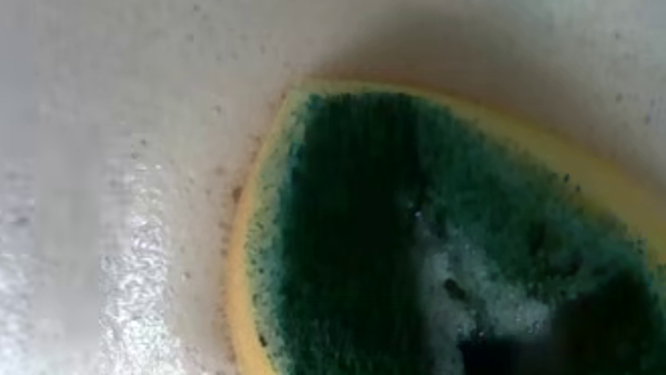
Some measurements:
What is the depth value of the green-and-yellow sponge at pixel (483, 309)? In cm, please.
The camera is 8.8 centimeters from the green-and-yellow sponge at pixel (483, 309).
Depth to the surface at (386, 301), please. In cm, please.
Estimated at 8.8 centimeters.
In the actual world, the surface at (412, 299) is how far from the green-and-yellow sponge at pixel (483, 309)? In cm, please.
Estimated: 1.0 centimeters.
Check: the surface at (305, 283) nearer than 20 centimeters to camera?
yes
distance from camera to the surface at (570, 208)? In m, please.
I'd estimate 0.086 meters.
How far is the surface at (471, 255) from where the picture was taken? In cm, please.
8.8 centimeters, roughly.
